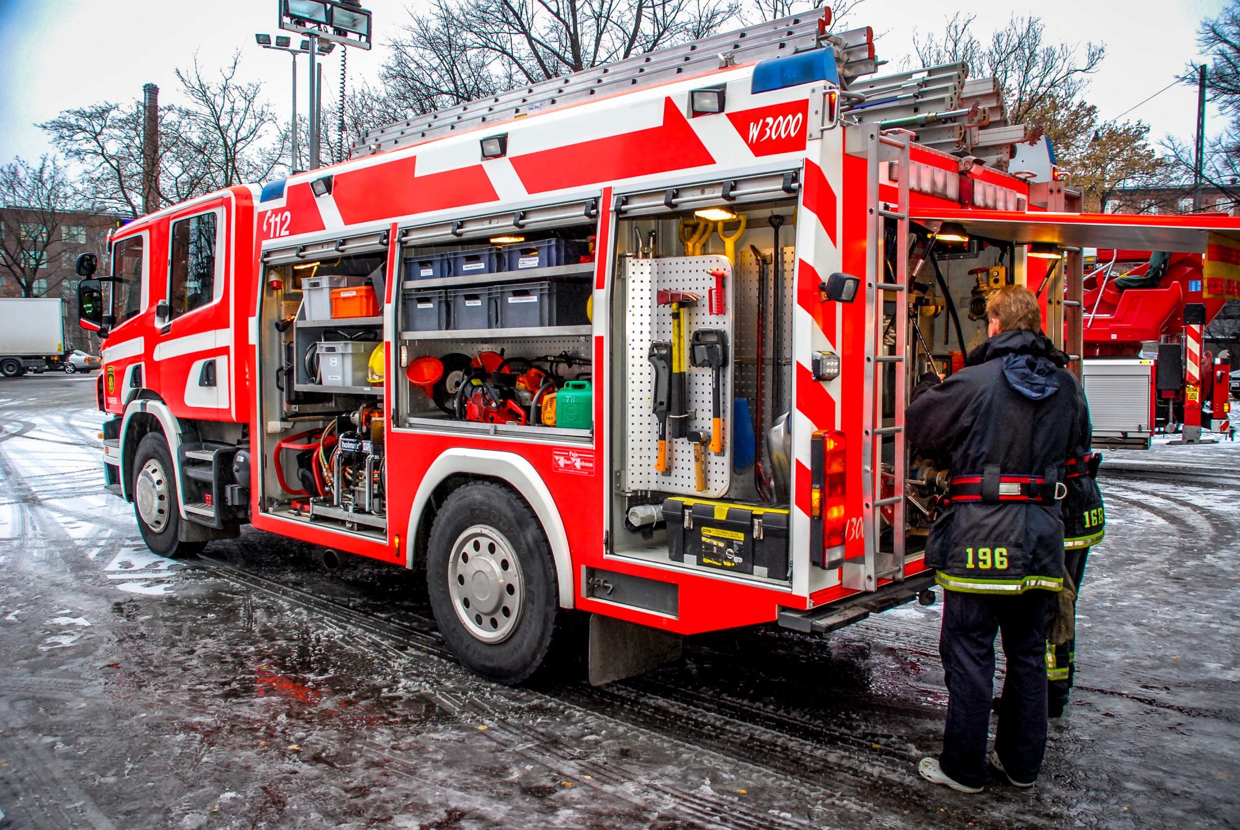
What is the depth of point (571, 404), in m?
4.633
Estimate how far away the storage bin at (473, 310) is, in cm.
517.2
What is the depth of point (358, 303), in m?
5.953
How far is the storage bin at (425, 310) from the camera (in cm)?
536.3
